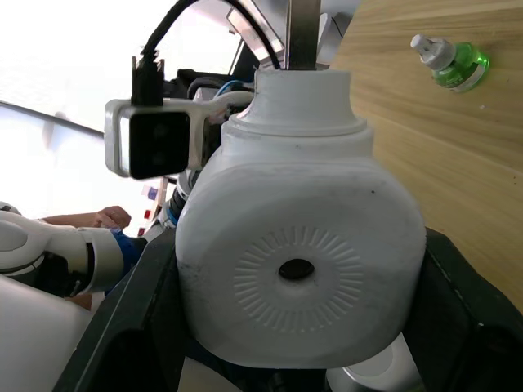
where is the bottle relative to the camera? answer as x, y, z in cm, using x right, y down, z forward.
(19.4, -12.8, 30.7)

